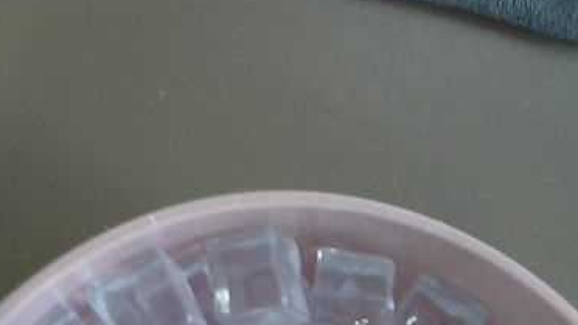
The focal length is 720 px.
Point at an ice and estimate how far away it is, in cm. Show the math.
Position in the image: (260, 294)
Edge pixels: (212, 290), (300, 275)
Apparent size = √((300 − 212)² + (290 − 275)²) = 89 px
Real size ≈ 2.4 cm
Depth = focal length × real size ÷ apparent size = 720 × 2.4 ÷ 89 = 19.4 cm
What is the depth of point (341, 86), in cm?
28.0
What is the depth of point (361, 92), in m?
0.28
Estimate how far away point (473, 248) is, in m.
0.17
